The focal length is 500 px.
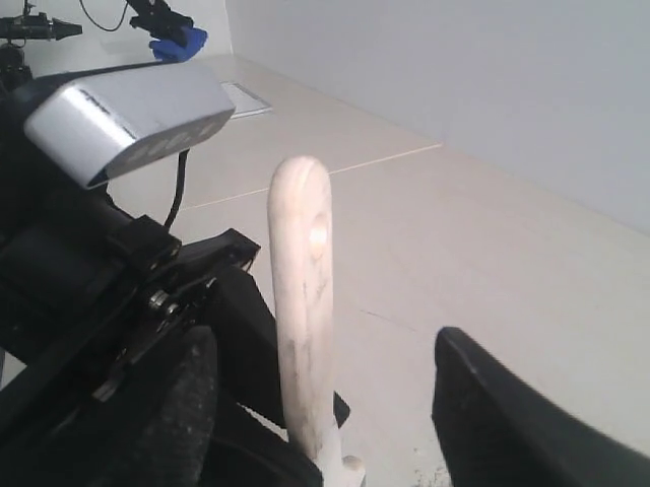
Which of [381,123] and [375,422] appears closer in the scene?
[375,422]

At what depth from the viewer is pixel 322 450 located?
0.159m

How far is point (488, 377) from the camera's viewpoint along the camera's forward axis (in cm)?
9.4

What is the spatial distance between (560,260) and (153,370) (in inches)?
22.23

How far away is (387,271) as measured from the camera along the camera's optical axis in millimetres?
578

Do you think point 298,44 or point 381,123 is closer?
point 381,123

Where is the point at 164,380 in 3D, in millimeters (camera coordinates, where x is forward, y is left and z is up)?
(88, 28, -27)

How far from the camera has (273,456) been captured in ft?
0.499

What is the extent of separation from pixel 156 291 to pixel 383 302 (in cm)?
38.3

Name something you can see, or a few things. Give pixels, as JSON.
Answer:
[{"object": "handle", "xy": [303, 293]}]

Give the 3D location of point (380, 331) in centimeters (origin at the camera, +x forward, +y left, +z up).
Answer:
(48.8, -5.5, -10.5)

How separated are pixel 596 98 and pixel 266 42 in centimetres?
117.8

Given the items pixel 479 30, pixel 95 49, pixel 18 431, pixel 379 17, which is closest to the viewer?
pixel 18 431

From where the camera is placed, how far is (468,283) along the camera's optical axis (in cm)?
54.6

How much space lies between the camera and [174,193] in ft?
2.714

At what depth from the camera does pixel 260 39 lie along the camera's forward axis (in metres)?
1.623

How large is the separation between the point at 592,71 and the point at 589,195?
15.6cm

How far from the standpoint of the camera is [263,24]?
1.558m
